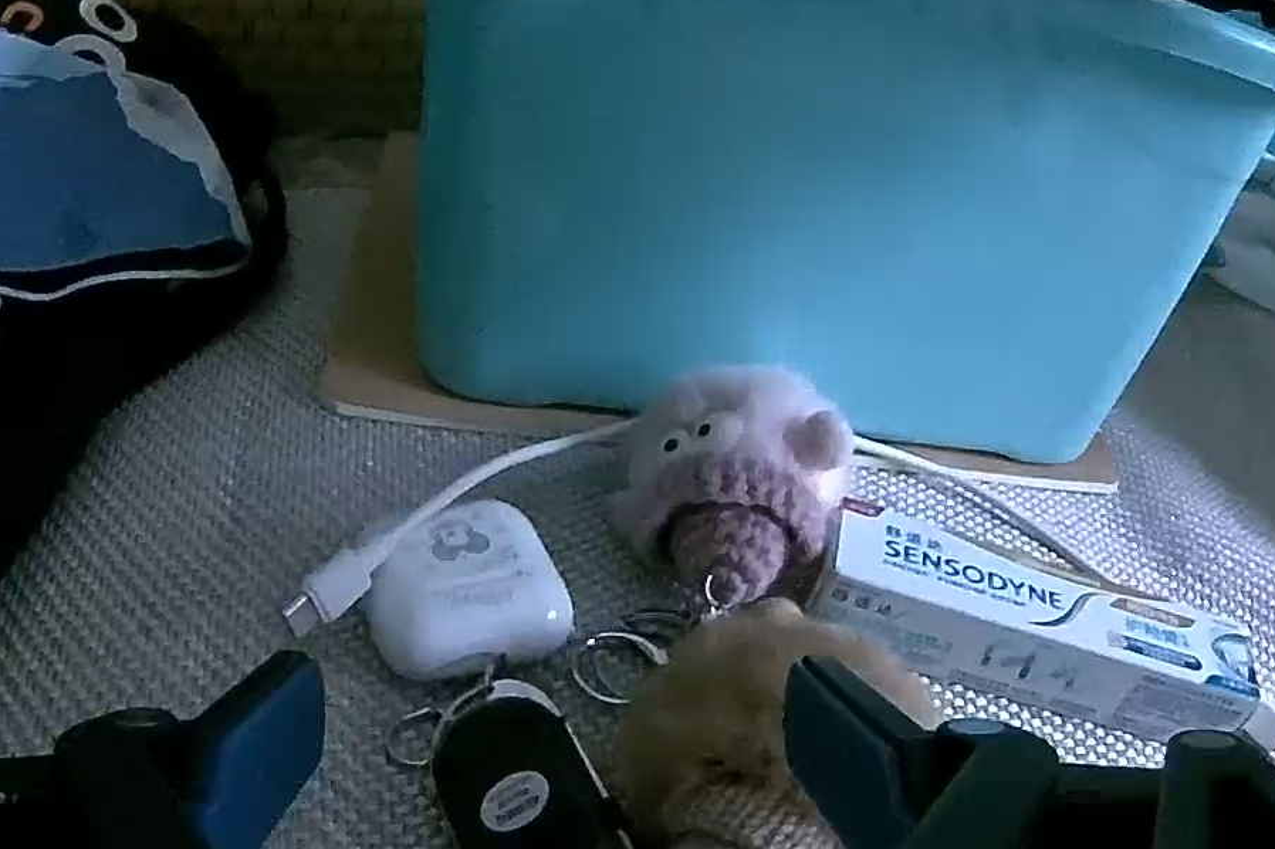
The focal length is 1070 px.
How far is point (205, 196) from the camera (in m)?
0.288
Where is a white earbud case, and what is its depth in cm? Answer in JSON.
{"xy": [472, 589], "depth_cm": 21.8}
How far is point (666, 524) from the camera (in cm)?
23.7
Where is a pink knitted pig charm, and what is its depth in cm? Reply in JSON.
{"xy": [731, 480], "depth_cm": 22.7}
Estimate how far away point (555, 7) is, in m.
0.217
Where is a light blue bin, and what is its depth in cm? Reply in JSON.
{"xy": [795, 146], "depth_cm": 23.9}
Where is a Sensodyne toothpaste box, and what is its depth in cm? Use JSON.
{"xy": [1044, 622], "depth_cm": 22.5}
